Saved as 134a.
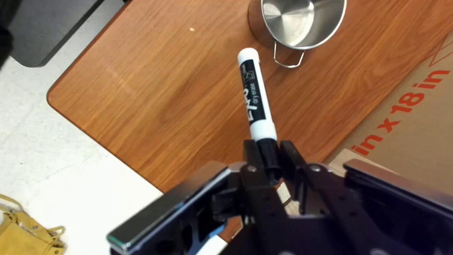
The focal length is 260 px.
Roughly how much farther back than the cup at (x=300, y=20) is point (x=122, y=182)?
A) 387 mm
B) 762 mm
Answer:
B
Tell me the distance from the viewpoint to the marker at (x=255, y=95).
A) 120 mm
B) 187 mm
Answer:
B
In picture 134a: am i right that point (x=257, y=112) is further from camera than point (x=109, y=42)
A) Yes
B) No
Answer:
B
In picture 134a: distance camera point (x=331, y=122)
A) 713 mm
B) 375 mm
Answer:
B
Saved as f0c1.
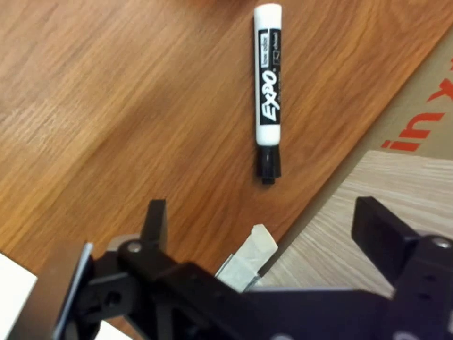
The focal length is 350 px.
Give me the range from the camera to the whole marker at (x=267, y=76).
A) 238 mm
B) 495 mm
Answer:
A
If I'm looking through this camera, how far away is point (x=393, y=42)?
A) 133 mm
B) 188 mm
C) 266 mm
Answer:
C
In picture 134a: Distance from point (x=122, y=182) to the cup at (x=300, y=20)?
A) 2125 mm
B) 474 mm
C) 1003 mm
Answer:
C
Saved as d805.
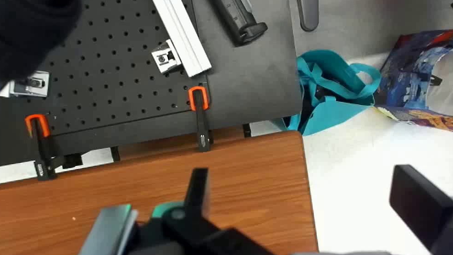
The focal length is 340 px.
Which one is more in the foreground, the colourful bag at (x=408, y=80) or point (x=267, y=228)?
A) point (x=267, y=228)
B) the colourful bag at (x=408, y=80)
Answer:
A
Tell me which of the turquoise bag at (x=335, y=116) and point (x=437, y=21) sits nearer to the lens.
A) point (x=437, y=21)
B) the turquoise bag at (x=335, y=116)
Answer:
B
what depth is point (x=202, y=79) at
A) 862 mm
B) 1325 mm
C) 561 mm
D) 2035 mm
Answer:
C
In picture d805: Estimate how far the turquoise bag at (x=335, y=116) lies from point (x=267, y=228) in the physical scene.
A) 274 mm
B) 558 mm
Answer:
B
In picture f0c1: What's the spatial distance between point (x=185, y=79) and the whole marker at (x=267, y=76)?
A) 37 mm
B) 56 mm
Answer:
B
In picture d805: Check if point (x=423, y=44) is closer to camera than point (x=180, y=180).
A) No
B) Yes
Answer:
A
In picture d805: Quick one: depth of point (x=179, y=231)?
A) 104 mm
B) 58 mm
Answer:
A
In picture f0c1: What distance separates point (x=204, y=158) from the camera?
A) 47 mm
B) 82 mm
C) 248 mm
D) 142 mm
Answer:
C
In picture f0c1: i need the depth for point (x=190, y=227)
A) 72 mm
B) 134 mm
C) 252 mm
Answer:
C
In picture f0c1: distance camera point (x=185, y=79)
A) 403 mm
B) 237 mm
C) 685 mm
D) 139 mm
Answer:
B
